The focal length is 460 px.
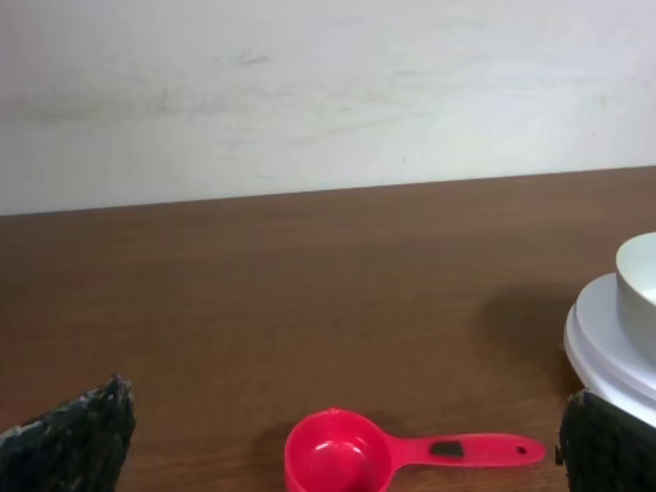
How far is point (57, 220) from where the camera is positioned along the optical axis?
0.592 m

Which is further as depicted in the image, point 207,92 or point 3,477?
point 207,92

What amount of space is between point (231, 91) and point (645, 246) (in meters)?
0.458

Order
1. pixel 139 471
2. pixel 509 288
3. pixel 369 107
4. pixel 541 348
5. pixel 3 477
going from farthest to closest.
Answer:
pixel 369 107 > pixel 509 288 > pixel 541 348 > pixel 139 471 > pixel 3 477

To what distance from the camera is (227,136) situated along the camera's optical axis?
582 millimetres

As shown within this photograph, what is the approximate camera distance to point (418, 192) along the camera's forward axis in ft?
1.970

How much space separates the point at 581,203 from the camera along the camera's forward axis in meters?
0.542

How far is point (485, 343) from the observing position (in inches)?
13.64

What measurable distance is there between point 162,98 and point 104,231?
6.76 inches

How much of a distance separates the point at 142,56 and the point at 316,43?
198 mm

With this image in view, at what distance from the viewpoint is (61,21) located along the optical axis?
1.684ft

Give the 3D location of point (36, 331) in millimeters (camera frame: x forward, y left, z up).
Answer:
(400, 246, -72)

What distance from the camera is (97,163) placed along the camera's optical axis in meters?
0.590

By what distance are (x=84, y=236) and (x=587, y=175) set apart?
652 millimetres

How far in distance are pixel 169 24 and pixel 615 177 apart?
59.3 cm

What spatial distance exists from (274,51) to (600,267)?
420 mm

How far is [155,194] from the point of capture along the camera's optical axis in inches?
24.20

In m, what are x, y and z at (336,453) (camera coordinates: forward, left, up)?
(0.264, -0.005, -0.119)

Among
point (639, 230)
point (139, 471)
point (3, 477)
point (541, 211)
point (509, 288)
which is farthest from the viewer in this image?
point (541, 211)

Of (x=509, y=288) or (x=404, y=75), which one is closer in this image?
(x=509, y=288)

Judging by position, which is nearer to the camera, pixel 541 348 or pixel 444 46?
pixel 541 348

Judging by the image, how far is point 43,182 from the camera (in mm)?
599

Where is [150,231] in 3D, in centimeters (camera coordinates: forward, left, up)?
(54.9, 20.5, 1.6)
